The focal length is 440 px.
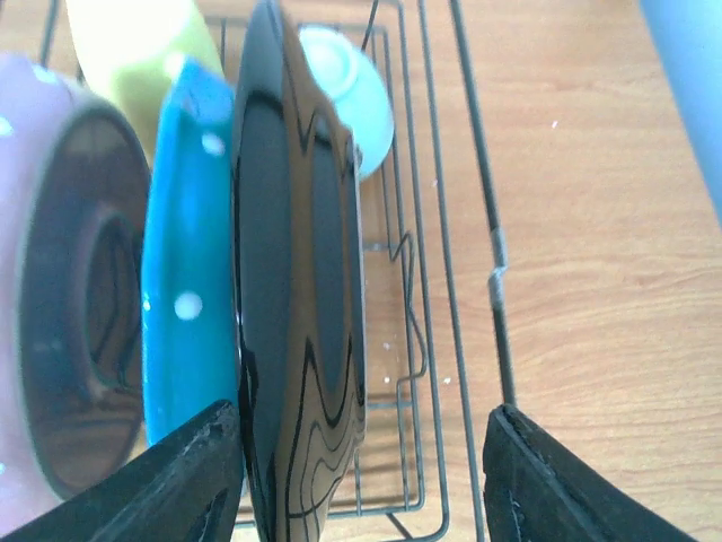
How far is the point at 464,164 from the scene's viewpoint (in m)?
0.36

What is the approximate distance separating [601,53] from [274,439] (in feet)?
1.60

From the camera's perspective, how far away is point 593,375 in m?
0.32

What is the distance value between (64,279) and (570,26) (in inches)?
19.15

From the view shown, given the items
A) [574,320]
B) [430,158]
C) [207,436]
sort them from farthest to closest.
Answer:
[430,158] → [574,320] → [207,436]

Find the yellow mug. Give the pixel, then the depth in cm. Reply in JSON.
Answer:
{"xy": [135, 44], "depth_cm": 21.9}

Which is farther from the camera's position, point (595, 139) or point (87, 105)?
point (595, 139)

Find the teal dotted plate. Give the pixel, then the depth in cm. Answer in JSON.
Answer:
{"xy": [186, 260], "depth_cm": 10.3}

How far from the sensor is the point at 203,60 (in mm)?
242

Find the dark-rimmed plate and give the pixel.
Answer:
(300, 315)

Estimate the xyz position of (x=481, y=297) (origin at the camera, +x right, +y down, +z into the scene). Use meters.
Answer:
(0.090, 0.021, 0.330)

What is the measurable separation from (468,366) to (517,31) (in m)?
0.33

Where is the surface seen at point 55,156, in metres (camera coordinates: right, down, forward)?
(-0.098, -0.036, 0.141)

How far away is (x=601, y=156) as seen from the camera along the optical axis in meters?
0.39

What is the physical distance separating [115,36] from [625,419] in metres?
0.40

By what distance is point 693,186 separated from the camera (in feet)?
1.28

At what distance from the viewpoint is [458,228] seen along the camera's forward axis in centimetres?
34.6

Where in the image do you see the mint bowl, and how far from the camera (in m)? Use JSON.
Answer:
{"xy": [351, 90], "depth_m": 0.274}

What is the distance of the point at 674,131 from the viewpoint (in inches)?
16.12

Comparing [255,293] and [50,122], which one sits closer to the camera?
[255,293]

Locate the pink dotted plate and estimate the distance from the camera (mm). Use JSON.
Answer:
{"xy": [69, 294], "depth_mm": 151}

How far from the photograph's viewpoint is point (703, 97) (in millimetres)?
456
